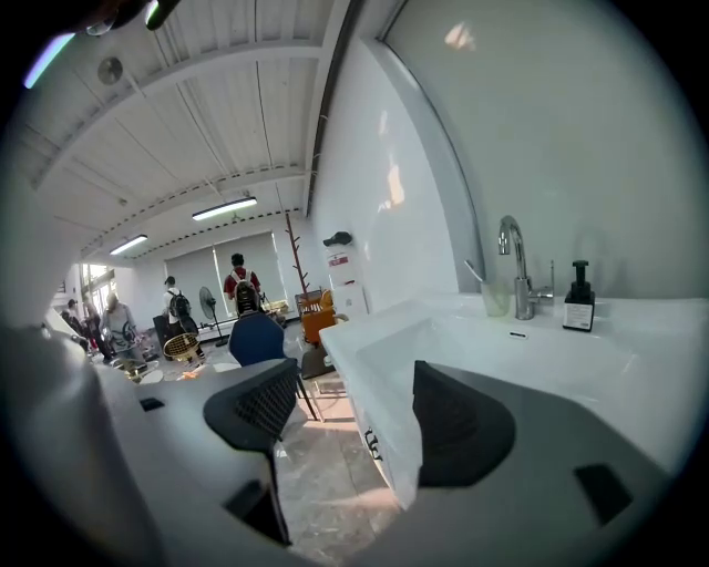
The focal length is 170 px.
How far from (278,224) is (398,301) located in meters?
4.205

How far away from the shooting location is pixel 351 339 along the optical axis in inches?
21.50

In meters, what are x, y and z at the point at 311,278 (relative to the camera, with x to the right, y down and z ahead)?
(-1.185, -0.023, 4.502)

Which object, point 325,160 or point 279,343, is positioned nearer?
point 279,343

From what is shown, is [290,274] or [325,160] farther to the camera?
[290,274]

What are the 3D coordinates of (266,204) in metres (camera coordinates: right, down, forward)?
(-2.119, -1.798, 3.538)

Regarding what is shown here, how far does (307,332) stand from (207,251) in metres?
3.835

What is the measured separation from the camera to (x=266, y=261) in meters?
4.092

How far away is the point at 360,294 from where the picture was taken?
5.285ft

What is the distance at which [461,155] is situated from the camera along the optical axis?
54.8 cm

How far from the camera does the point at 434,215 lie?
616mm

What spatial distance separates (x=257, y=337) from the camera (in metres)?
1.191

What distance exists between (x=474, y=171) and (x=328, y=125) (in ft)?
6.079

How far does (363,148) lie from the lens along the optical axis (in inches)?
38.90

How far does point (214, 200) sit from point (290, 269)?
7.899 feet

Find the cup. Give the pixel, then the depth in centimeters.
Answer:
(493,297), 39.3 centimeters

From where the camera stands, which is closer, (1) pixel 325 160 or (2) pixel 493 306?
(2) pixel 493 306

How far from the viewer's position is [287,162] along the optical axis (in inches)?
94.10
